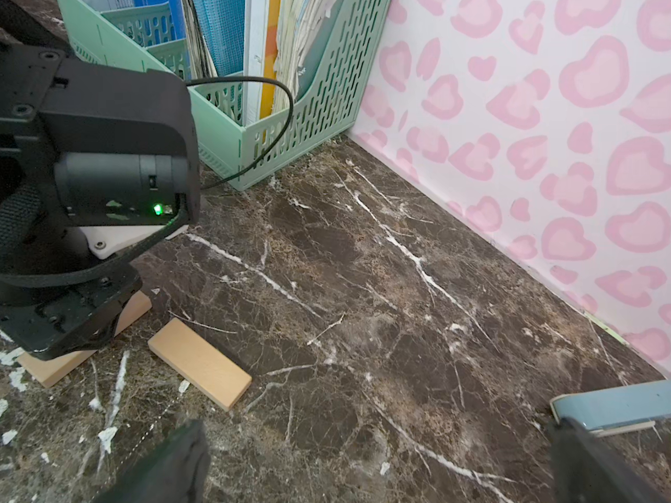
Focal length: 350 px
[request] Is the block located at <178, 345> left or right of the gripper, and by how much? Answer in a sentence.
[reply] It comes to 17.8cm to the left.
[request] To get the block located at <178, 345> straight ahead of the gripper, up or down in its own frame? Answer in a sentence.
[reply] You'd move down.
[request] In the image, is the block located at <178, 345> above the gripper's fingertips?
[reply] Yes.
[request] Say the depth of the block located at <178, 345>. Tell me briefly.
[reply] 30.9cm from the camera.
